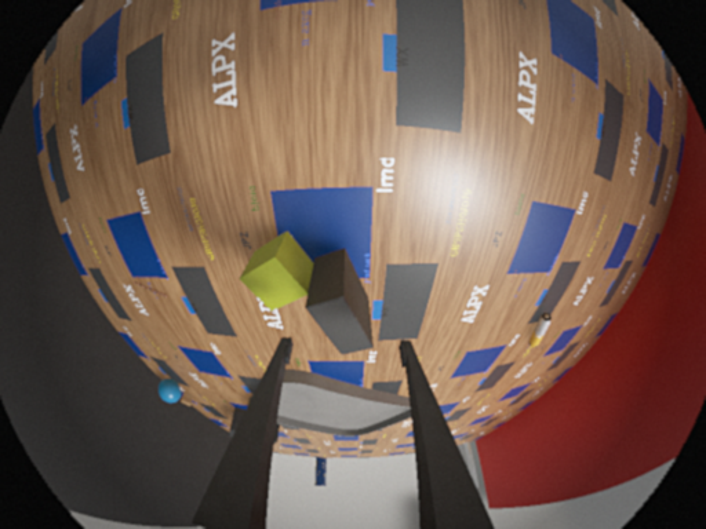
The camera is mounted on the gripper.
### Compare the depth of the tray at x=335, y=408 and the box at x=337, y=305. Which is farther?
tray

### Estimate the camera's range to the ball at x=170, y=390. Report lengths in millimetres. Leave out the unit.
342

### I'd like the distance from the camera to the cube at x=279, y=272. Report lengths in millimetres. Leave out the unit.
156

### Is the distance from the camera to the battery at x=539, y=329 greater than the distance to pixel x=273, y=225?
Yes.

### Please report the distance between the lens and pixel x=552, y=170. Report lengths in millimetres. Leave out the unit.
143

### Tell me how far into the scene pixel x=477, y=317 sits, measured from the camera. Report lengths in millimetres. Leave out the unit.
248

